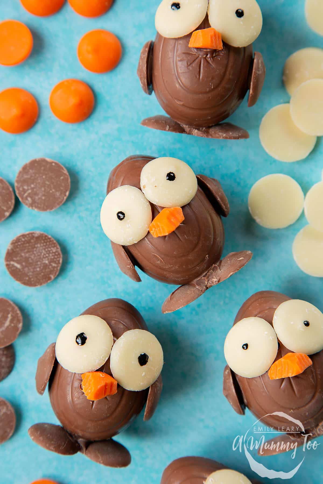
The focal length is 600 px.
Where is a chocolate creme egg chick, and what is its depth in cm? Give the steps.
Position in the image: (98, 382)
Edges: (75, 453), (124, 302)
Span in the image = √((124 − 75)² + (453 − 302)²) = 159 px
Real span ≈ 6.4 cm
Distance = focal length × real span ÷ span in the image = 600 × 6.4 ÷ 159 = 24.2 cm
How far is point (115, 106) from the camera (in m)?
0.28
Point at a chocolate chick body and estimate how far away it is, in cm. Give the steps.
Position in the image: (89, 413)
Edges: (75, 453), (120, 299)
Span in the image = √((120 − 75)² + (453 − 299)²) = 160 px
Real span ≈ 6.6 cm
Distance = focal length × real span ÷ span in the image = 600 × 6.6 ÷ 160 = 24.8 cm
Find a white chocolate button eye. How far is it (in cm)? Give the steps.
Position in the image: (136, 360)
Edges: (132, 390), (141, 329)
Span in the image = √((141 − 132)² + (390 − 329)²) = 62 px
Real span ≈ 2.5 cm
Distance = focal length × real span ÷ span in the image = 600 × 2.5 ÷ 62 = 24.2 cm
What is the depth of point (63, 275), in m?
0.29
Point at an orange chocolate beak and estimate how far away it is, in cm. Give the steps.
Position in the image: (289, 366)
Edges: (268, 374), (310, 358)
Span in the image = √((310 − 268)² + (374 − 358)²) = 45 px
Real span ≈ 1.7 cm
Distance = focal length × real span ÷ span in the image = 600 × 1.7 ÷ 45 = 22.7 cm
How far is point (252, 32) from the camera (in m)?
0.24
